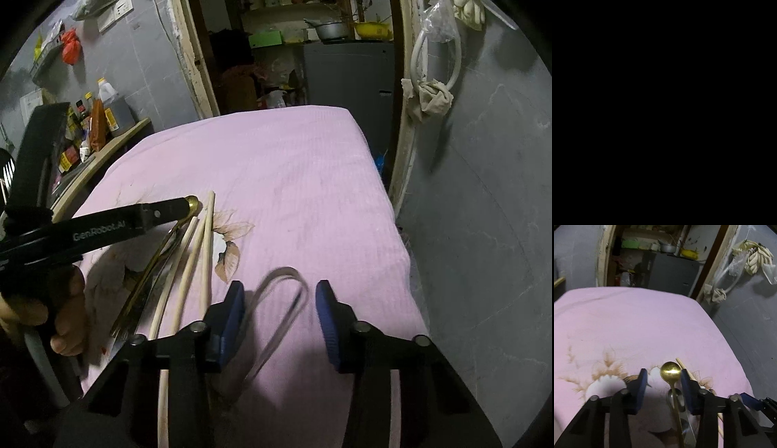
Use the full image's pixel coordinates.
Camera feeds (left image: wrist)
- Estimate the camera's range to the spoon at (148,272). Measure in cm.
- Roughly 14.8 centimeters
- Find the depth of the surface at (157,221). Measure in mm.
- Roughly 143 millimeters
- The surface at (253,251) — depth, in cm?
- Roughly 15.0 centimeters
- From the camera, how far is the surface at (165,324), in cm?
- Roughly 11.7 centimeters
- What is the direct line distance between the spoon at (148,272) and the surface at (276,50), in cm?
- Roughly 190.5 centimeters
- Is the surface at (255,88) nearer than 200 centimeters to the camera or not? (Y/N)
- Y
